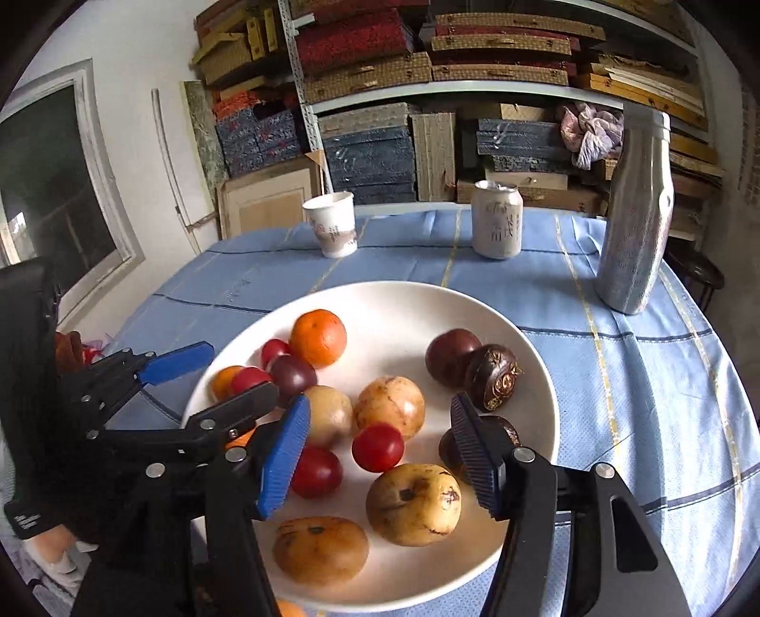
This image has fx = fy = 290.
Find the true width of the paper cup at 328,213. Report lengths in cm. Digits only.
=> 5.9
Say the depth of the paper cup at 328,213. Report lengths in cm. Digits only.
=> 36.2
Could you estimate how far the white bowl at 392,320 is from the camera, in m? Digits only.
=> 0.256
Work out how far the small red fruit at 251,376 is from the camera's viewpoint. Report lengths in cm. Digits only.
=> 16.8
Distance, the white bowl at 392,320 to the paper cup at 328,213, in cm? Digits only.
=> 19.4
